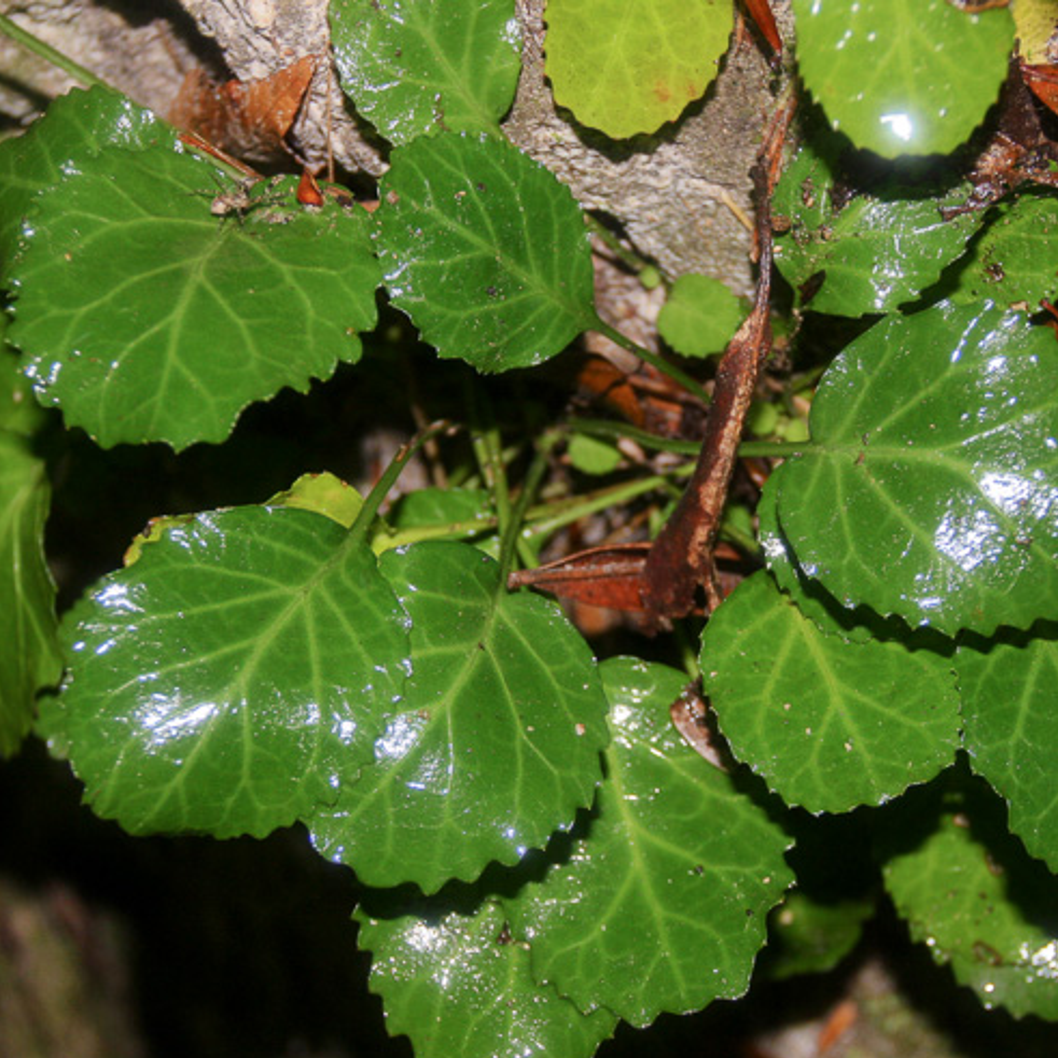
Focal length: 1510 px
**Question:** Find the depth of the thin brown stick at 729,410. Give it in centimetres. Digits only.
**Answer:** 21.8

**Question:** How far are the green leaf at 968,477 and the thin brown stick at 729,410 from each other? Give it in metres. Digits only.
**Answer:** 0.036

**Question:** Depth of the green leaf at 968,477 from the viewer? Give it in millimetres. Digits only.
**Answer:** 202

